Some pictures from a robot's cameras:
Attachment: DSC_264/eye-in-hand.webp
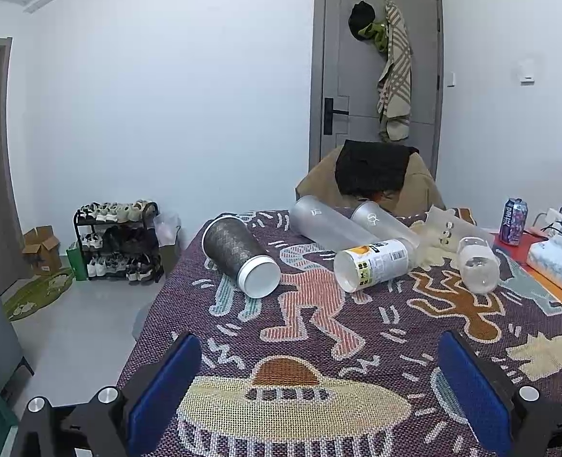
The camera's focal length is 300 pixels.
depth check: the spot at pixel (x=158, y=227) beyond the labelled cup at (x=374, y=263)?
yes
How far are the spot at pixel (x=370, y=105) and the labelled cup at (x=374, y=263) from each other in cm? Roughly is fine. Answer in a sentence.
The distance from the spot at pixel (x=370, y=105) to the labelled cup at (x=374, y=263) is 161 cm.
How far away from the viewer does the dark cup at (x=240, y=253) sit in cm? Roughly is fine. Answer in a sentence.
Relative to the camera, the dark cup at (x=240, y=253) sits at a depth of 42 cm.
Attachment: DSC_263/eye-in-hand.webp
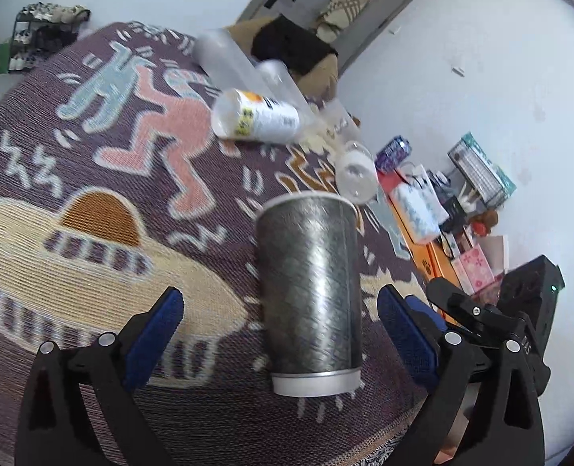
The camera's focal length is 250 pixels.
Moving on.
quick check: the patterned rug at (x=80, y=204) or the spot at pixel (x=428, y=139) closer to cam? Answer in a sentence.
Of the patterned rug at (x=80, y=204) and the spot at pixel (x=428, y=139), the one in front from the camera's view is the patterned rug at (x=80, y=204).
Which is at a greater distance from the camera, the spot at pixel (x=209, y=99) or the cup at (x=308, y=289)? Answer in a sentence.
Of the spot at pixel (x=209, y=99) and the cup at (x=308, y=289), the camera is farther from the spot at pixel (x=209, y=99).
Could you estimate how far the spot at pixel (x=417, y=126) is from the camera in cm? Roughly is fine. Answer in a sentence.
As far as I can tell, the spot at pixel (x=417, y=126) is 106 cm from the camera.
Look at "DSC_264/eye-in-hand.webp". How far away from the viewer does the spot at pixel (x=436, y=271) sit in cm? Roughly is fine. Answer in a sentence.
The camera is separated from the spot at pixel (x=436, y=271) by 47 cm.
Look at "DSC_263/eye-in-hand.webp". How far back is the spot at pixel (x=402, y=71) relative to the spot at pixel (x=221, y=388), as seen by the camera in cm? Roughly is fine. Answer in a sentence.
Seen from the camera, the spot at pixel (x=402, y=71) lies further off than the spot at pixel (x=221, y=388) by about 101 cm.
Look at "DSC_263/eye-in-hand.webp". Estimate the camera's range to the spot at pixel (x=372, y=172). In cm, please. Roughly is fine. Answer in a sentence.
The spot at pixel (x=372, y=172) sits 36 cm from the camera.
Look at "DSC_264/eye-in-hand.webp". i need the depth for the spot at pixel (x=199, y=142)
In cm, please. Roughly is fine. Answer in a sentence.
The spot at pixel (x=199, y=142) appears at a camera distance of 179 cm.
